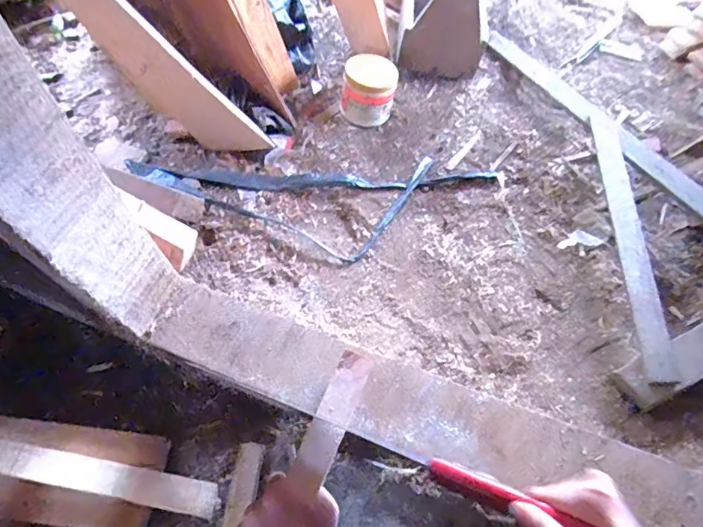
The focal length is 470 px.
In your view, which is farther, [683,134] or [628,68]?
[628,68]

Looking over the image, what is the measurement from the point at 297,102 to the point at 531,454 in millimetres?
736

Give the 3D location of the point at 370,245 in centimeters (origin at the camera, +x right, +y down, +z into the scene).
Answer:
(3.2, -2.9, 77.4)

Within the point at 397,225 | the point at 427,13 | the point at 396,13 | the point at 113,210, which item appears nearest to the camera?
the point at 113,210

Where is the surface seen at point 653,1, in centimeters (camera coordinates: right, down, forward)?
(77.2, -67.1, 121.0)

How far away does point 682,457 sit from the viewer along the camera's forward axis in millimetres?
587

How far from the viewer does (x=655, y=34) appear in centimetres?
112.4

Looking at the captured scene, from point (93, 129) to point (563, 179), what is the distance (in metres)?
0.87

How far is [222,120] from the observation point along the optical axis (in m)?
0.76

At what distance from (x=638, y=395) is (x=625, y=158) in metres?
0.43

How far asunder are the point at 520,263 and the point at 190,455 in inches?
22.27

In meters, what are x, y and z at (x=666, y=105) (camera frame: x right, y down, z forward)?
(0.652, -0.326, 0.979)

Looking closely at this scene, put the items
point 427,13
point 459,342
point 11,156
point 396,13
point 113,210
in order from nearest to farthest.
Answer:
1. point 11,156
2. point 113,210
3. point 459,342
4. point 427,13
5. point 396,13

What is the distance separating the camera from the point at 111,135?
0.85 meters

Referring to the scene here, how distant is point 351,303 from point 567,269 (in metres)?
0.36

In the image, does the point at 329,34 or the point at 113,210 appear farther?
the point at 329,34

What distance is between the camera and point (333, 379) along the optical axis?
1.668 ft

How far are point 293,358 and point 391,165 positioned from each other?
0.47 meters

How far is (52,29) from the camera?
1.03m

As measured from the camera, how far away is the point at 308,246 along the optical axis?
0.76 metres

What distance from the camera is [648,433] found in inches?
24.02

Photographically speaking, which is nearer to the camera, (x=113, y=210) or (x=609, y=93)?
(x=113, y=210)

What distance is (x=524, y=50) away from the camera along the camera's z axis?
1.08 m
